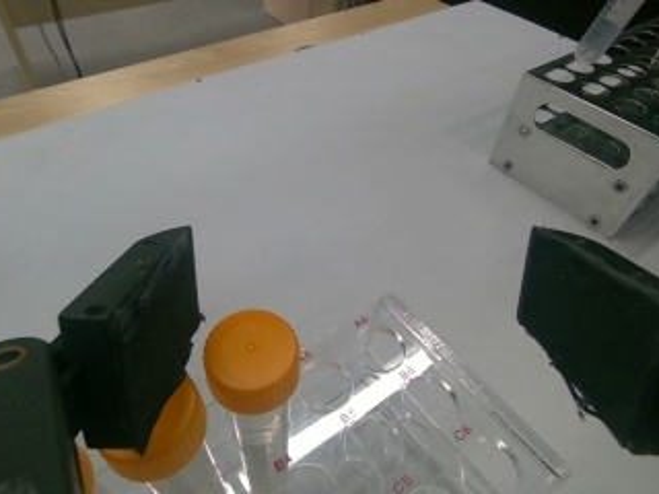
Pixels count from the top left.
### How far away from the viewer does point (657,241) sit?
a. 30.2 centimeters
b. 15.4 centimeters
a. 30.2 centimeters

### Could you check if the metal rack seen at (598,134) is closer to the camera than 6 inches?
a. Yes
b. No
b. No

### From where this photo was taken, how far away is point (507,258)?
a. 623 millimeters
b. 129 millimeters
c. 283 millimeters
c. 283 millimeters

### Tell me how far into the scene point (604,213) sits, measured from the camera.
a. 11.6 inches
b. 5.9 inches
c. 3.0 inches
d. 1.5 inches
a. 11.6 inches

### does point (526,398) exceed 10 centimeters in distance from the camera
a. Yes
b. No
a. Yes

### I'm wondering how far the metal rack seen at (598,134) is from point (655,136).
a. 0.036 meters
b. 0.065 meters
a. 0.036 meters

